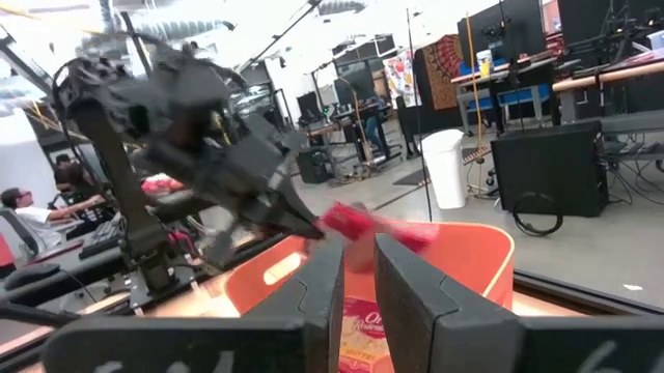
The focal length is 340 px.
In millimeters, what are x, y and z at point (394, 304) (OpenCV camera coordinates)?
(16, 29, 83)

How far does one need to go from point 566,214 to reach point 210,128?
2371 mm

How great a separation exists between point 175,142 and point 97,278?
770mm

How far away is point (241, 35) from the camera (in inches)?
187.81

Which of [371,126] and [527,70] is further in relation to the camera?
[371,126]

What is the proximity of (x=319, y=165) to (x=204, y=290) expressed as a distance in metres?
3.993

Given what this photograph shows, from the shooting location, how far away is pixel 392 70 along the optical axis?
152.64 inches

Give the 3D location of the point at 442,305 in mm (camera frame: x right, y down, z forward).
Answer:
(21, 22, 62)

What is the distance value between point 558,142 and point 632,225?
57.7cm

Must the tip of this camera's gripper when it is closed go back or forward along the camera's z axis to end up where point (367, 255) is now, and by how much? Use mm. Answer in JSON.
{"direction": "forward", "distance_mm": 223}

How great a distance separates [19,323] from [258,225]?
65.0cm

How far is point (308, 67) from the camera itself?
16.875 ft

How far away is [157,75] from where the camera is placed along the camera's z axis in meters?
0.284

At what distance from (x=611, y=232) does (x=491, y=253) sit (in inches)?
79.60

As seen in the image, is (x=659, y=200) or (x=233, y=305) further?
(x=659, y=200)

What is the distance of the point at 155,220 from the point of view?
63.9 cm

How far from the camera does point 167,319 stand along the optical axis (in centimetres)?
3.5

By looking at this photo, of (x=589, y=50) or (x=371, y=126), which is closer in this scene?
(x=589, y=50)

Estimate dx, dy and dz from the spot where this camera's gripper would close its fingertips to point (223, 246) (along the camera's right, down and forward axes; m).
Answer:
(-0.107, 0.034, 0.198)

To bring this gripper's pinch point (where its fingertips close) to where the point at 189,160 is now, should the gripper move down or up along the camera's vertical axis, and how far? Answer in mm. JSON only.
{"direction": "up", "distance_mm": 46}

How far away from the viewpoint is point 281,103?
5.246 metres

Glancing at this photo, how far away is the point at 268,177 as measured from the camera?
314mm

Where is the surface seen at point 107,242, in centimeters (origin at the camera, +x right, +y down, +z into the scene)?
(-63.7, 15.8, 96.0)

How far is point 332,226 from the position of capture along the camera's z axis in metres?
0.348

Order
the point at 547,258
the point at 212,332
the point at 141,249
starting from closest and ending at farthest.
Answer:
the point at 212,332 → the point at 141,249 → the point at 547,258

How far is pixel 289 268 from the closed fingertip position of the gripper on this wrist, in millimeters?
346

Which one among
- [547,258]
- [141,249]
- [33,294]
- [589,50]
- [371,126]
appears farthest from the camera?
[371,126]
